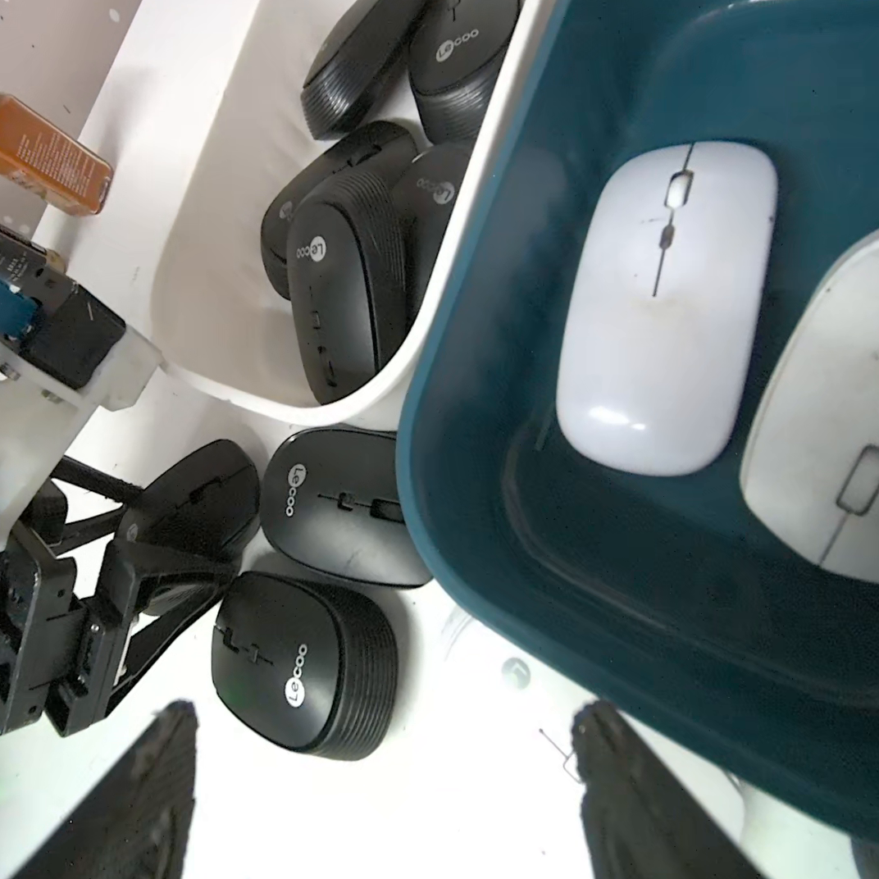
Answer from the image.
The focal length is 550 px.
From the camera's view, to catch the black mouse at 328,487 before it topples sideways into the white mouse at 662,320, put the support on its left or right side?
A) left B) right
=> B) right
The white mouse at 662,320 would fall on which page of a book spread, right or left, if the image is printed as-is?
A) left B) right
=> B) right
